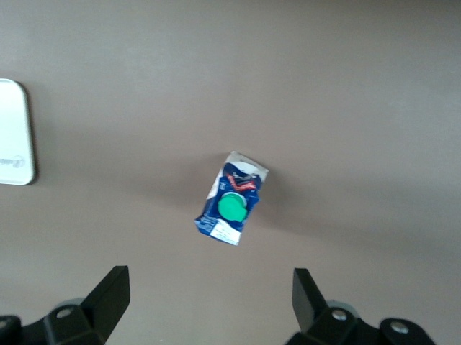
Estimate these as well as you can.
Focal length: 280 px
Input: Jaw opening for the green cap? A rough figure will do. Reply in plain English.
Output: To fit around the green cap, the fingers should spread 3 cm.
